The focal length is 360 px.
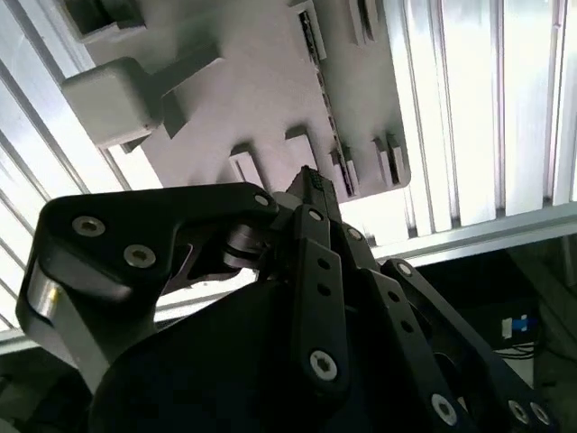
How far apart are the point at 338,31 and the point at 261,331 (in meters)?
0.230

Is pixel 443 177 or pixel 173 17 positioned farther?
pixel 443 177

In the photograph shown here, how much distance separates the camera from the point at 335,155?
0.928 ft

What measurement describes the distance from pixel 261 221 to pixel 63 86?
9.7cm

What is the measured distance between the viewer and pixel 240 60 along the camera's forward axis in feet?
0.841

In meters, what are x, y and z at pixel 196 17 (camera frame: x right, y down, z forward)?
(-0.062, -0.135, 0.243)

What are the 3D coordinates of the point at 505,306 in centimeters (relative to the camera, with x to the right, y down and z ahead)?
(67.0, 28.3, 108.7)

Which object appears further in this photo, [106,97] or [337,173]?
[337,173]

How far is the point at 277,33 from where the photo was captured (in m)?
0.246

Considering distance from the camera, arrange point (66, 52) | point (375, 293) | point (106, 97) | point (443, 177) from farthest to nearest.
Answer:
1. point (443, 177)
2. point (66, 52)
3. point (106, 97)
4. point (375, 293)

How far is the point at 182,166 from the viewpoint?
30.2cm

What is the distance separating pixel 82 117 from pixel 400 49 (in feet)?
0.700

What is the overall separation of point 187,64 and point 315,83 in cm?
10.3

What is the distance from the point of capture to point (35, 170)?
0.318 m

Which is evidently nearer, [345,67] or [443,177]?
[345,67]

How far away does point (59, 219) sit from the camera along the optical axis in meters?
0.072

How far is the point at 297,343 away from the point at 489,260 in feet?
4.290

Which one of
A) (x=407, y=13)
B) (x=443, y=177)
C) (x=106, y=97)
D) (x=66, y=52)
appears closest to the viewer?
(x=106, y=97)

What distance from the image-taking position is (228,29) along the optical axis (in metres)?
0.246

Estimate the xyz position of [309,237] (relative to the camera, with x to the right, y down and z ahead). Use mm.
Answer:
(7, 7, 105)

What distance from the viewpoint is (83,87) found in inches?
5.28

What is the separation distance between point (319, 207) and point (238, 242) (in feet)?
0.125

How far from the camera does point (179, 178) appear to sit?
309mm
